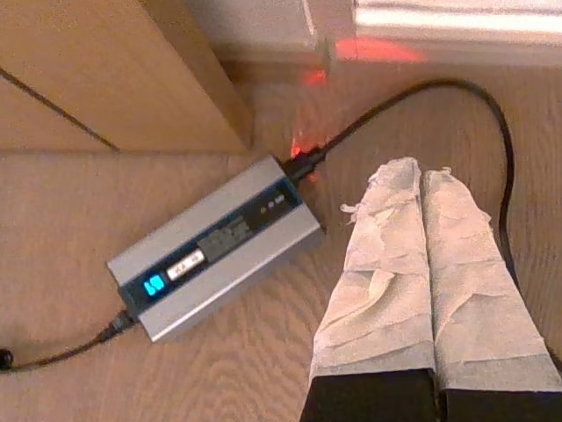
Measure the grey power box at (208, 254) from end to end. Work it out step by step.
Real size ~ 21.1 cm
Edge pixels: (128, 308), (299, 194)
Size in the image = sqrt((299 - 128)**2 + (308 - 194)**2) = 206 px
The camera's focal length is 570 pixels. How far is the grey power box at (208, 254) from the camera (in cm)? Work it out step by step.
Depth = focal length * real size / size in the image = 570 * 21.1 / 206 = 58.4 cm
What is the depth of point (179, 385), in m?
0.624
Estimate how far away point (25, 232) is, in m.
0.662
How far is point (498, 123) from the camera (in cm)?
67.4
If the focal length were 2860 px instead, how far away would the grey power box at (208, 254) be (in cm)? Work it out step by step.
Depth = focal length * real size / size in the image = 2860 * 21.1 / 206 = 292.9 cm
